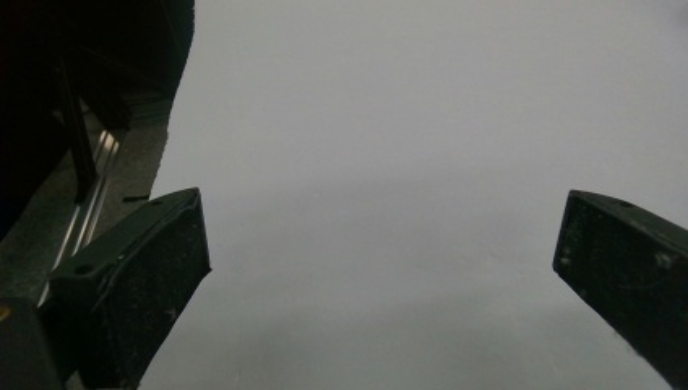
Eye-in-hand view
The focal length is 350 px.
Question: Is the surface at (341, 260) nearer the camera than the surface at (468, 140) is? True or false?
Answer: true

Question: What's the range from the camera to the surface at (492, 121)? Answer in a sentence.
Answer: The distance between the lens and the surface at (492, 121) is 7.4 inches.

Question: What's the camera's distance to the surface at (524, 280)? Answer in a sentence.
Answer: In this image, the depth of the surface at (524, 280) is roughly 5.3 inches.

Question: So how far away from us is the surface at (482, 225) in this picture? Answer in a sentence.
Answer: By my estimate, the surface at (482, 225) is 5.9 inches from the camera.

Question: From where this photo was taken, how far away is the surface at (348, 259)? Answer in a sentence.
Answer: From the lens, the surface at (348, 259) is about 5.8 inches away.

Question: What's the straight distance from the surface at (524, 280) over to the surface at (482, 225)? Answer in a sentence.
Answer: distance from the surface at (524, 280) to the surface at (482, 225) is roughly 1.1 inches

Question: How far from the surface at (521, 316) is the surface at (468, 140)? Answer in a sentence.
Answer: The surface at (468, 140) and the surface at (521, 316) are 3.6 inches apart.

